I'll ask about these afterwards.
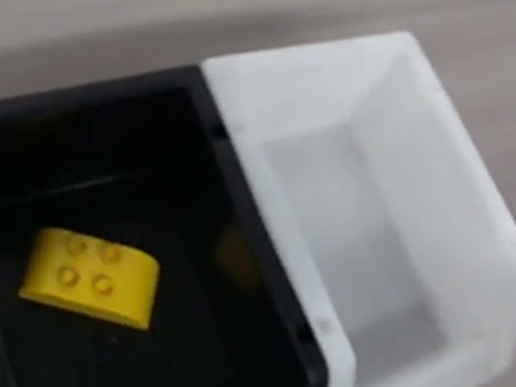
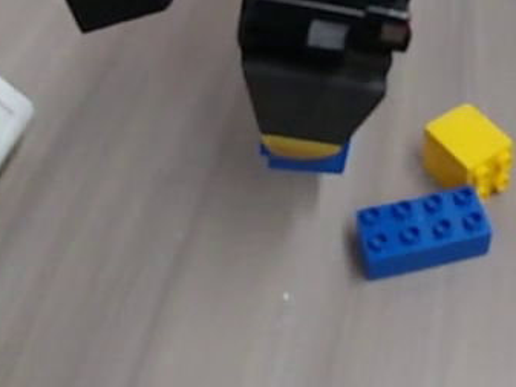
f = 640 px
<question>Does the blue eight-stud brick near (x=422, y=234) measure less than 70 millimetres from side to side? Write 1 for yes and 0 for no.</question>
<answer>1</answer>
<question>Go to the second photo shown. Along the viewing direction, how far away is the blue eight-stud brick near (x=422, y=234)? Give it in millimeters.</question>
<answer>295 millimetres</answer>
